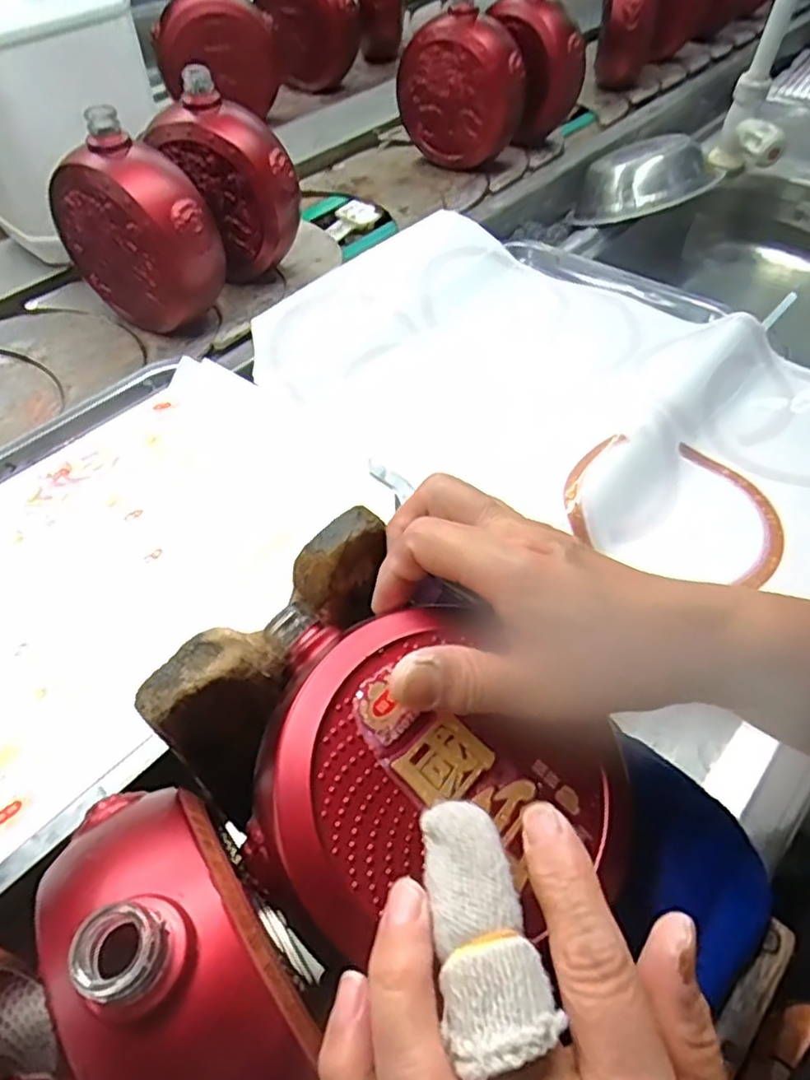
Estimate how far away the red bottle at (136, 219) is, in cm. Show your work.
Opposite edges: (66, 155), (209, 310)
Real size ≈ 16.8 cm
Apparent size = √((209 - 66)² + (310 - 155)²) = 211 px
Focal length ≈ 660 px
Depth = focal length × real size / apparent size = 660 × 16.8 / 211 = 52.5 cm
